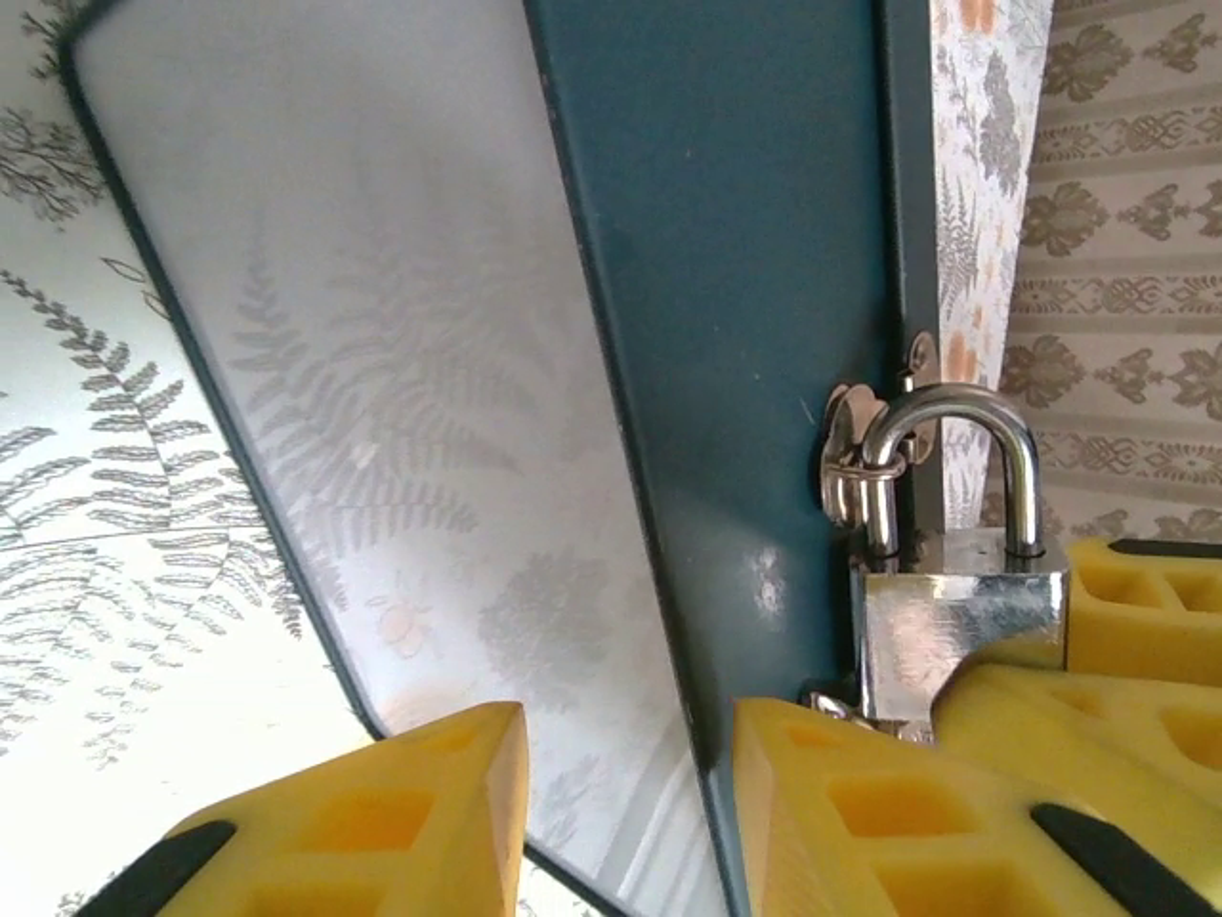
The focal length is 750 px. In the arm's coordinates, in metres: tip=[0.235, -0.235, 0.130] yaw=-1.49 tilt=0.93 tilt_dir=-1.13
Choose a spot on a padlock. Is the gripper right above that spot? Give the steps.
Padlock: pixel (940, 597)
Where the gripper would land: (224, 564)
Gap right in the picture ≈ 0.048 m
Gap up in the picture ≈ 0.009 m (measured in the arm's xy plane; from this camera angle, the point appears below the landing spot)
Picture right, in the arm's axes = (cos(yaw), sin(yaw)) = (cos(-1.49), sin(-1.49)) = (0.081, -0.997)
Picture up, in the arm's axes = (-sin(yaw), cos(yaw)) = (0.997, 0.081)
Move = gap right * picture right + gap up * picture up = 0.048 * (0.081, -0.997) + 0.009 * (0.997, 0.081) = (0.013, -0.047) m
Target = tip + move = (0.235, -0.235) + (0.013, -0.047) = (0.248, -0.282) m
Length of the move = sqrt(0.013^2 + (-0.047)^2) = 0.049 m
Lined up (within 0.02 m)? 0.049 >= 0.02, so no
